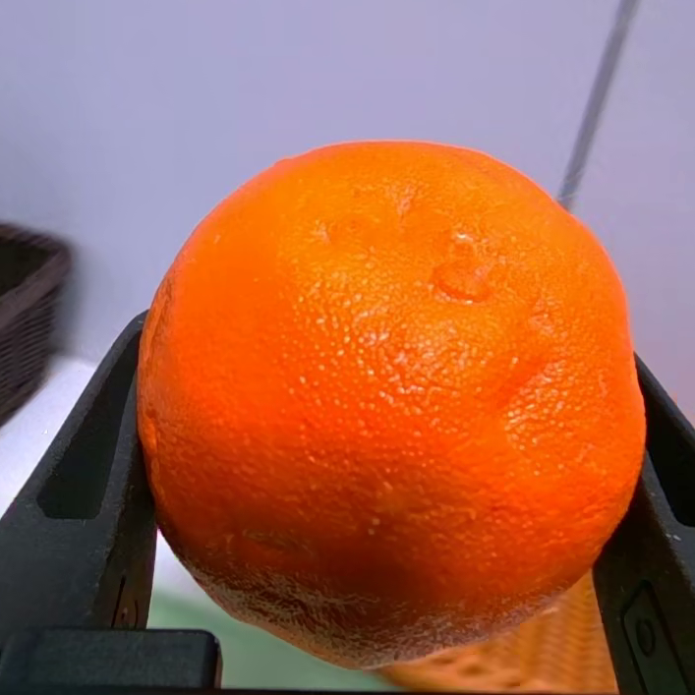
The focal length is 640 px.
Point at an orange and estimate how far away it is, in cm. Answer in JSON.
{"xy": [393, 397], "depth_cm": 6.9}
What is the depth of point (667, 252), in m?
0.32
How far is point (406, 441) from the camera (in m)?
0.07
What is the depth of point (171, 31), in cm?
35.1
